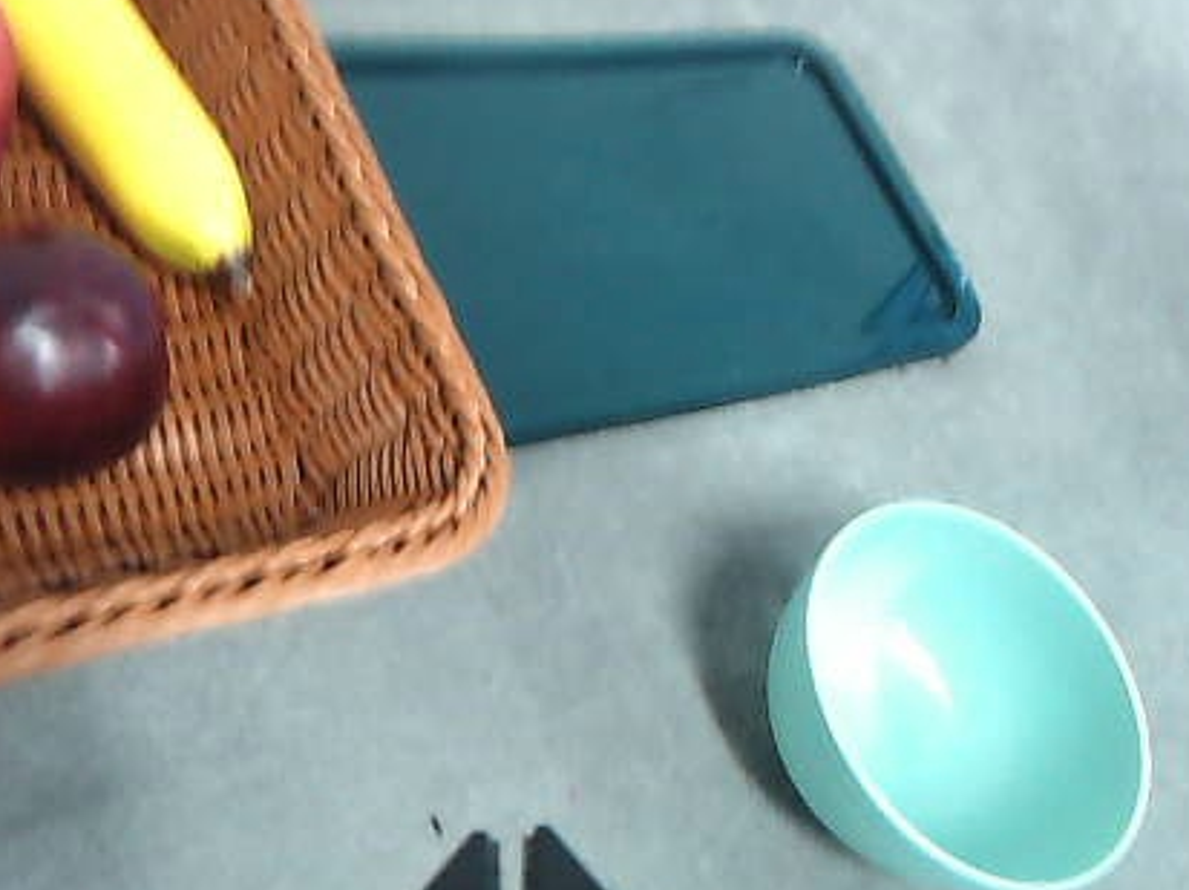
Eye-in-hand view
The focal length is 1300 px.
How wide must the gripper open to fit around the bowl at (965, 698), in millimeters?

119 mm or so.

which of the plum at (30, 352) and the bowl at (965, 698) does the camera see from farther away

the bowl

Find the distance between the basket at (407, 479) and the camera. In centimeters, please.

It's 34.4 cm away.

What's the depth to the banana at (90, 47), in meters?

That's 0.357 m.

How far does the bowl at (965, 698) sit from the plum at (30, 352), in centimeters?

About 31.5 cm apart.

